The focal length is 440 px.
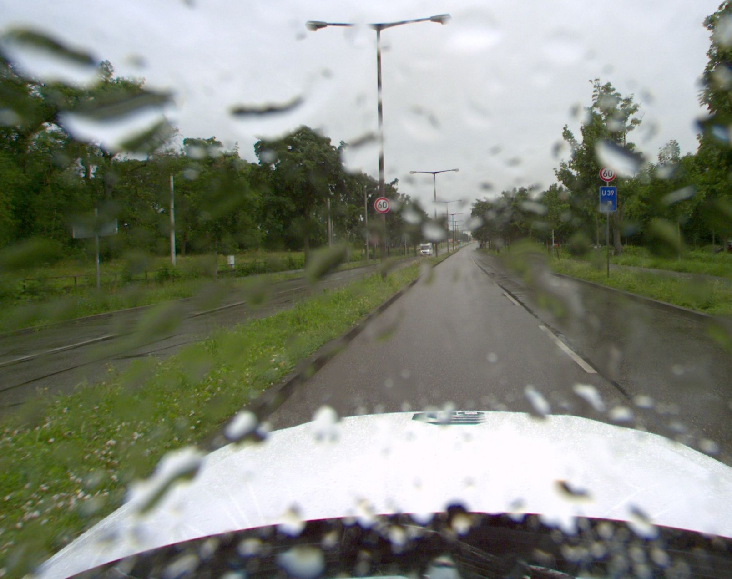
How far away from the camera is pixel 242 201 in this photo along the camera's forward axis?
22568 mm

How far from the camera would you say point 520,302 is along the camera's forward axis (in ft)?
36.0

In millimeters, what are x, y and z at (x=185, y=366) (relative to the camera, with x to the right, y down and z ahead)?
(-2101, 887, 5932)

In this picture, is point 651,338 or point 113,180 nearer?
point 651,338

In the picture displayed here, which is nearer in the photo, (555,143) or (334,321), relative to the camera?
(334,321)

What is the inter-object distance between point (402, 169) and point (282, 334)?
35.7 feet

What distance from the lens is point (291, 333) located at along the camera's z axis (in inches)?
281

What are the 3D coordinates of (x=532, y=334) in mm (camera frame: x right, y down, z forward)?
(2850, 760, 7206)

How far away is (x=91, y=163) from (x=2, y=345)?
29.4 m

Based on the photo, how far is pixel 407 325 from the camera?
27.8 ft

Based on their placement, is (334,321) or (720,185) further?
(720,185)

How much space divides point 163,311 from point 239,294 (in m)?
5.89

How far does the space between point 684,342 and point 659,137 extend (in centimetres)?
1064

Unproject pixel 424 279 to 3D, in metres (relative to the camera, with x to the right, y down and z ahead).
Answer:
(2.78, -0.47, 20.13)

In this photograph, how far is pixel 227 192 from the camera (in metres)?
20.2

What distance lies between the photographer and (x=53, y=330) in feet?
45.2

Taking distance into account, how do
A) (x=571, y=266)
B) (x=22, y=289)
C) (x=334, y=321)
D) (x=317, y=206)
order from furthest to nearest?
(x=317, y=206)
(x=571, y=266)
(x=22, y=289)
(x=334, y=321)

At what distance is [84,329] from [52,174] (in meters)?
26.1

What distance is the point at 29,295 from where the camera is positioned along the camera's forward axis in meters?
18.5

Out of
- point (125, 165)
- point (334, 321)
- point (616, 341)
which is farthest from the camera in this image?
point (125, 165)

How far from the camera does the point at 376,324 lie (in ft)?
28.4

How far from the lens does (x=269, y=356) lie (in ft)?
18.9

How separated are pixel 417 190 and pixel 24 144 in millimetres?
37048
